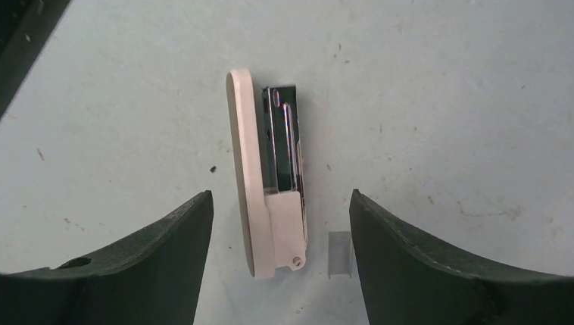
Determine whether point (198,204) or point (312,201) is closer to the camera. Tell me briefly.
Point (198,204) and point (312,201) differ in depth, and the closer of them is point (198,204).

Checking: how far is point (310,314) from point (312,201)? Tell me briefly.
A string stretched from point (310,314) to point (312,201) would measure 6.9cm.

Let me know the depth of point (310,314). Tell me briefly.
The estimated depth of point (310,314) from the camera is 19.3cm.

How far is point (219,293) to point (177,95)? Tell me briefly.
The segment joining point (219,293) and point (177,95) has a length of 11.4cm.

